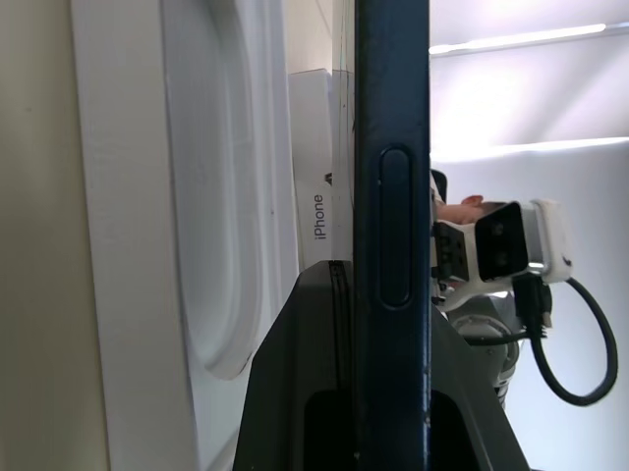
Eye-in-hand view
the depth at the surface at (487,346)?
[1] 30.0 cm [2] 49.5 cm [3] 81.5 cm [4] 134.1 cm
1
Camera distance of the surface at (500,235)?
[1] 22.8 cm [2] 13.2 cm
1
From the camera, how far is the surface at (320,318)?
[1] 4.5 cm [2] 10.4 cm [3] 6.8 cm
3
How far off is the surface at (390,182) from the surface at (320,318)?
[1] 2.7 cm [2] 1.3 cm
1
